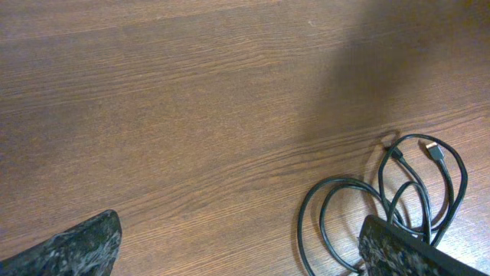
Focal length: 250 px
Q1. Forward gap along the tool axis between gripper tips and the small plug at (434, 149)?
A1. 251 mm

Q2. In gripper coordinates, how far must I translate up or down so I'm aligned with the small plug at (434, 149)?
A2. 104 mm down

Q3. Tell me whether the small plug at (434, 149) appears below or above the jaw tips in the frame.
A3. Above

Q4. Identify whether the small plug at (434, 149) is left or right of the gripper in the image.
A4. Right

